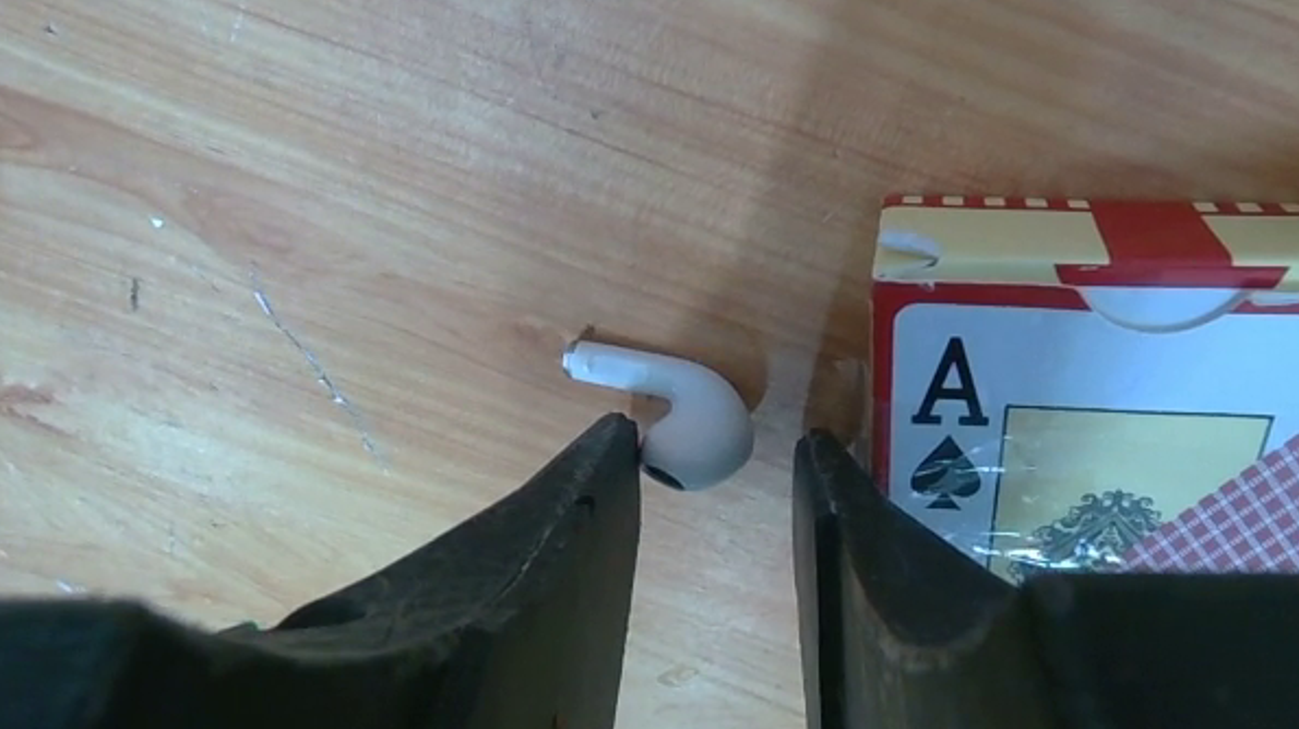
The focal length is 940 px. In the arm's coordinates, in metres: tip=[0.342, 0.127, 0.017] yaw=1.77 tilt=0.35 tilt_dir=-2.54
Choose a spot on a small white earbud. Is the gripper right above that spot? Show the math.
Small white earbud: at (699, 439)
Where the gripper would land: (713, 437)
Error right in the image ≈ -0.002 m
Error up in the image ≈ -0.001 m
Image right, in the arm's axes = (cos(yaw), sin(yaw)) = (cos(1.77), sin(1.77)) = (-0.198, 0.980)
Image up, in the arm's axes = (-sin(yaw), cos(yaw)) = (-0.980, -0.198)
Move = error right · image right + error up · image up = -0.002 · (-0.198, 0.980) + (-0.001) · (-0.980, -0.198) = (0.001, -0.002) m
Goal = tip + move = (0.342, 0.127) + (0.001, -0.002) = (0.343, 0.125) m
Length of the move = √(0.001² + (-0.002)²) = 0.002 m
Lined up (within 0.02 m)? 0.002 < 0.02, so yes
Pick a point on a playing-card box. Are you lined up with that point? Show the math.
Playing-card box: at (1162, 372)
Where the gripper would land: (713, 437)
Error right in the image ≈ 0.058 m
Error up in the image ≈ 0.030 m
Image right, in the arm's axes = (cos(yaw), sin(yaw)) = (cos(1.77), sin(1.77)) = (-0.198, 0.980)
Image up, in the arm's axes = (-sin(yaw), cos(yaw)) = (-0.980, -0.198)
Move = error right · image right + error up · image up = 0.058 · (-0.198, 0.980) + 0.030 · (-0.980, -0.198) = (-0.041, 0.051) m
Goal = tip + move = (0.342, 0.127) + (-0.041, 0.051) = (0.301, 0.178) m
Length of the move = √((-0.041)² + 0.051²) = 0.065 m
Lined up (within 0.02 m)? 0.065 ≥ 0.02, so no
